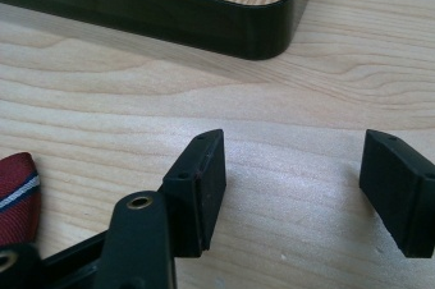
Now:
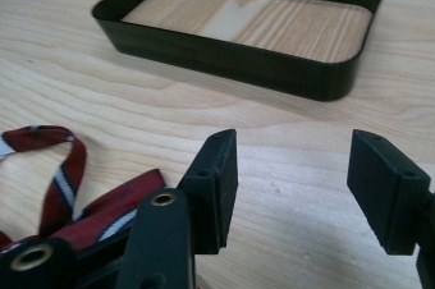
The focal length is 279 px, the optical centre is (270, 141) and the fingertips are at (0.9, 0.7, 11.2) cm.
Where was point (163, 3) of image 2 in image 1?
out of view
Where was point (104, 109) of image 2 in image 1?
out of view
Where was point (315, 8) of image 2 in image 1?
out of view
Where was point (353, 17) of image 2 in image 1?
out of view
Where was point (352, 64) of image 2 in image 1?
[287, 9]
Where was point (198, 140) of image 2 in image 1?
[92, 112]
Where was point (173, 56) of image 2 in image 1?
[66, 7]
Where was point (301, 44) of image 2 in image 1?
out of view
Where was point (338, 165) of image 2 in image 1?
[269, 137]
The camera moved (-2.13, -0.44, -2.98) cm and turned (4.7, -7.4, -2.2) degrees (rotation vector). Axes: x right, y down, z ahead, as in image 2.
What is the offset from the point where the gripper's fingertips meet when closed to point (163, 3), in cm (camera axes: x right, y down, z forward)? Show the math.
In image 1: out of view, so can't triangulate
Depth ≈ 24.0 cm
Right of the camera ≈ -9.3 cm
Down from the camera ≈ -12.0 cm
Offset = (right, down, depth) - fingertips = (-9.3, -12.0, 24.0) - (0.9, 0.7, 11.2) = (-10.2, -12.7, 12.8) cm
Between the fingers? no
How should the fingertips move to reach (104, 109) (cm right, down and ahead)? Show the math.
In image 1: out of view, so can't triangulate
Depth ≈ 18.7 cm
Right of the camera ≈ -11.3 cm
Down from the camera ≈ -2.2 cm
Offset = (right, down, depth) - fingertips = (-11.3, -2.2, 18.7) - (0.9, 0.7, 11.2) = (-12.2, -2.9, 7.5) cm
Between the fingers? no
